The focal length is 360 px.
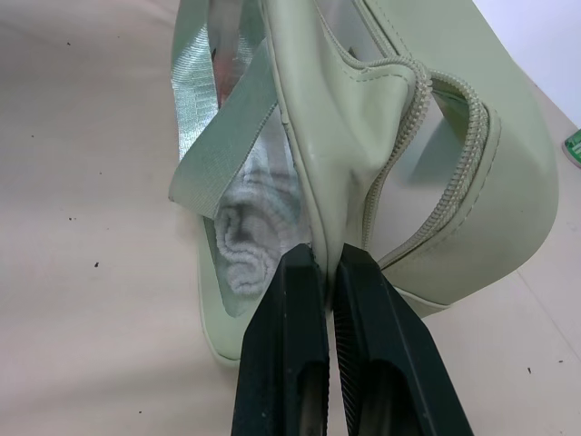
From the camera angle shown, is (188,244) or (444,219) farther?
(188,244)

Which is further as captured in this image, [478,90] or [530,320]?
[530,320]

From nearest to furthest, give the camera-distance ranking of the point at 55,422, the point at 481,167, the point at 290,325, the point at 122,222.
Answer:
the point at 290,325 < the point at 481,167 < the point at 55,422 < the point at 122,222

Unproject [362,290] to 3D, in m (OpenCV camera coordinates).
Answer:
(0.015, 0.014, 0.073)

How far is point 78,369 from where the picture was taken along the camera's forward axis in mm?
157

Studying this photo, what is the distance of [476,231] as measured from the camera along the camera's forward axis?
0.091 meters

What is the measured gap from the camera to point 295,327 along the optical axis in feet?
0.208

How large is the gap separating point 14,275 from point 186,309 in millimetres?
81

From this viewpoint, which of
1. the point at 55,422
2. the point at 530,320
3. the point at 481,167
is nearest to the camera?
the point at 481,167

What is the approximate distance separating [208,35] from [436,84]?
0.466 ft

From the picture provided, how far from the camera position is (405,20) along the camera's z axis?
0.109m

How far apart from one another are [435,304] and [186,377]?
0.120m

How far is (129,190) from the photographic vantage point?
0.213 m

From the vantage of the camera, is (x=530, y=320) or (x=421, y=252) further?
(x=530, y=320)

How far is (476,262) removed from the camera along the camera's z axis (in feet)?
0.325

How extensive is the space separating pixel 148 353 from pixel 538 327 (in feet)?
0.944

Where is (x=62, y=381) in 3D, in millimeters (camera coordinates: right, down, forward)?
(-96, 70, 153)

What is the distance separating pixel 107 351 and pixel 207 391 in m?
0.050

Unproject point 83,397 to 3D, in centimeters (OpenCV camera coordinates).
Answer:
(-8.7, 7.6, 15.3)

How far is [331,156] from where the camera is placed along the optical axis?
8.0cm

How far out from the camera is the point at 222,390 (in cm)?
17.4

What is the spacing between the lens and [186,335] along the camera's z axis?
0.182 metres

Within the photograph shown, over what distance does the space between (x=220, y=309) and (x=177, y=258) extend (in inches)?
1.65
